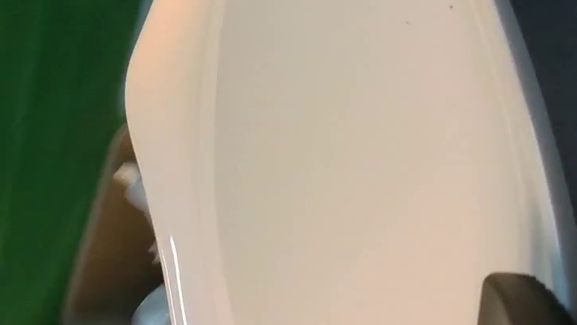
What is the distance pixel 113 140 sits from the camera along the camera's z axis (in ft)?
2.221

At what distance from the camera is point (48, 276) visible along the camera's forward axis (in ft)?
2.019

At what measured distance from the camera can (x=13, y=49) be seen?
2.015 feet

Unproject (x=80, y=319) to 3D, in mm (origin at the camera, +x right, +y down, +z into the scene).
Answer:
(-177, 133, 613)

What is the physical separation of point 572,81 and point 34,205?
1.426 feet

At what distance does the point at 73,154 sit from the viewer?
0.645 metres

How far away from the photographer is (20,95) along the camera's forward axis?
0.614 m

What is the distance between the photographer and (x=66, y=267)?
24.70 inches

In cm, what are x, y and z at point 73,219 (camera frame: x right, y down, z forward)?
(-19.1, 5.1, 63.8)

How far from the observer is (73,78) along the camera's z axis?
0.655m

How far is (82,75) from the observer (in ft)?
2.172

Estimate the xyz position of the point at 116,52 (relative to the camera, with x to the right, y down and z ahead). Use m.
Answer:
(-0.166, -0.107, 0.694)

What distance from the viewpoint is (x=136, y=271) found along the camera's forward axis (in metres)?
0.649
